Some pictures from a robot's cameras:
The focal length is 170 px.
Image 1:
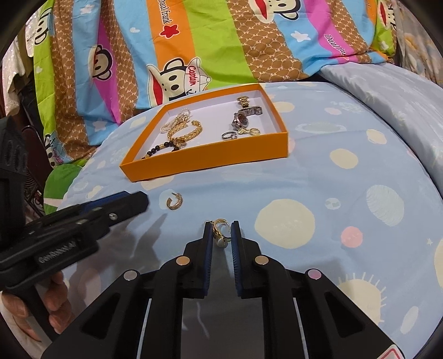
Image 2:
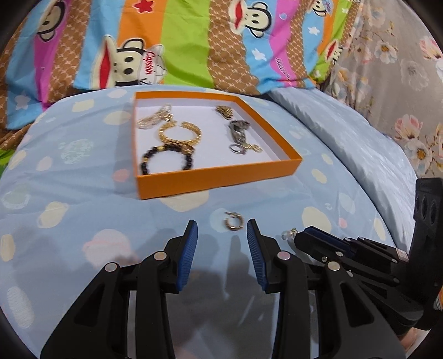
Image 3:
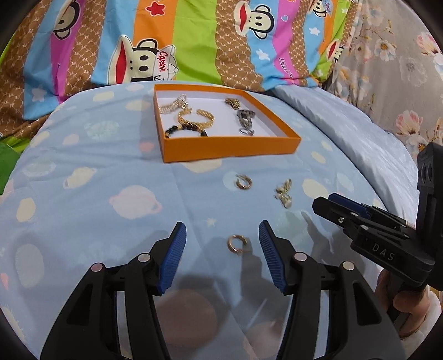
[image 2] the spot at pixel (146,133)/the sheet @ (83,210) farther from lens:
the spot at pixel (146,133)
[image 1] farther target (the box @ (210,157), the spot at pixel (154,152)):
the spot at pixel (154,152)
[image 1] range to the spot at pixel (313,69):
0.336 m
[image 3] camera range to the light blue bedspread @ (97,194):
0.136 m
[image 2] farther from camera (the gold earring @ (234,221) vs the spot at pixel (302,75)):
the spot at pixel (302,75)
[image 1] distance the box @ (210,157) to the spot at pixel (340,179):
0.136 m
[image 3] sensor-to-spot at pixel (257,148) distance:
0.222 m
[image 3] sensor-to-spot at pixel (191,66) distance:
0.430 m
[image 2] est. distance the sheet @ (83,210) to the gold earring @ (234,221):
0.150 m
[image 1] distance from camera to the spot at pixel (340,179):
0.136 m
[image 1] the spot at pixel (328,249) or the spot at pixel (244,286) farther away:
the spot at pixel (328,249)
